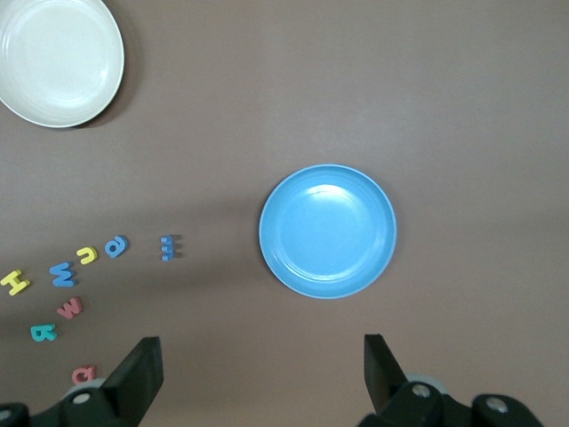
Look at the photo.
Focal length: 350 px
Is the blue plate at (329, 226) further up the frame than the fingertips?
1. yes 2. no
1
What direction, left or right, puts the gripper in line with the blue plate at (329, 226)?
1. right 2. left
1
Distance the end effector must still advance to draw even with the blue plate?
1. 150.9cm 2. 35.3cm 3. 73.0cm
2
